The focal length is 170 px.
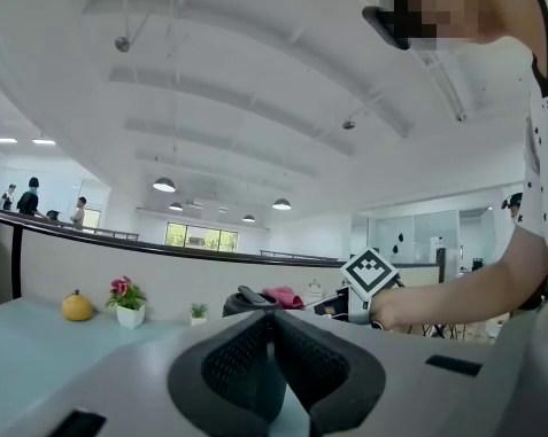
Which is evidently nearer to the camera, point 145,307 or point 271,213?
point 145,307

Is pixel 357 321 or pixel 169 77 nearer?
pixel 357 321

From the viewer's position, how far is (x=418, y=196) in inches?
107.85

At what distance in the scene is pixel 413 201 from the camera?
9.400 ft

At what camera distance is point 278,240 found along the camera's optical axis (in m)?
6.590

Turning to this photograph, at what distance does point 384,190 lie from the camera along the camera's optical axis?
134.77 inches

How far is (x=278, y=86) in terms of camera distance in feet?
8.534

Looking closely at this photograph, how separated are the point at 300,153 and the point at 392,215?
3263 mm

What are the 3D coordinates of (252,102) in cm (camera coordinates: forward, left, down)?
(299.9, 40.2, -225.1)

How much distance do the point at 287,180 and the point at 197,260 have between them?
17.410ft

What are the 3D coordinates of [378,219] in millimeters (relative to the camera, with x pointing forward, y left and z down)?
(5161, -3380, 13)

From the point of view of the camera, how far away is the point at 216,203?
6.286 meters

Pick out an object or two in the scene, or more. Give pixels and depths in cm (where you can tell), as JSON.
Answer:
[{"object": "flower pot", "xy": [126, 305], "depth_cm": 37.9}, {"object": "kettle", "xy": [246, 303], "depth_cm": 23.5}, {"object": "yellow fruit", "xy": [75, 307]}, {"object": "small plant", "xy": [200, 310], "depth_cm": 50.6}]

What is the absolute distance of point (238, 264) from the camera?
0.634 metres

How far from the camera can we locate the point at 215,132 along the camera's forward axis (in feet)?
12.753

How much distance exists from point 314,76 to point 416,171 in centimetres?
256.1

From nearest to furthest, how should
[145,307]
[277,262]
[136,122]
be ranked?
1. [145,307]
2. [277,262]
3. [136,122]

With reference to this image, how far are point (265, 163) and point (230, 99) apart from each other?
7.120ft
